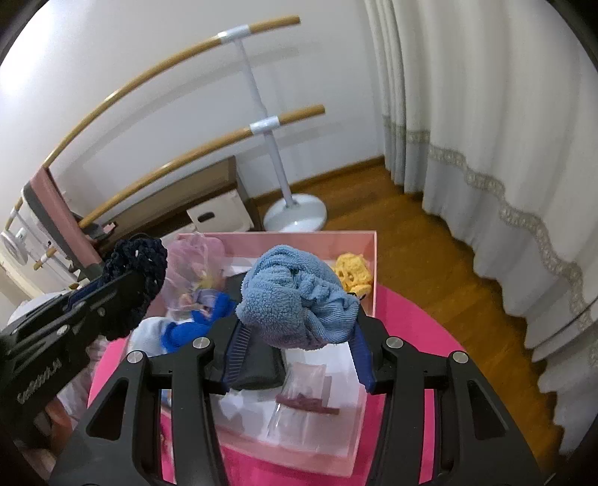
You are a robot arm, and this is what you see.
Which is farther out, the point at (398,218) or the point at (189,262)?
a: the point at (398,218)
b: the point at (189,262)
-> a
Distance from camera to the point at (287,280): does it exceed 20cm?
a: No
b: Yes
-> a
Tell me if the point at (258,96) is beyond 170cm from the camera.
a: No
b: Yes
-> a
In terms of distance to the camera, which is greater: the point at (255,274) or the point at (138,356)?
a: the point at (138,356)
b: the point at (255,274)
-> b
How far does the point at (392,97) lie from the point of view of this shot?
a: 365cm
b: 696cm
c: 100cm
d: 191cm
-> c
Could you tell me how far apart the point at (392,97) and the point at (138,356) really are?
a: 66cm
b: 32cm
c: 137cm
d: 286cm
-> c
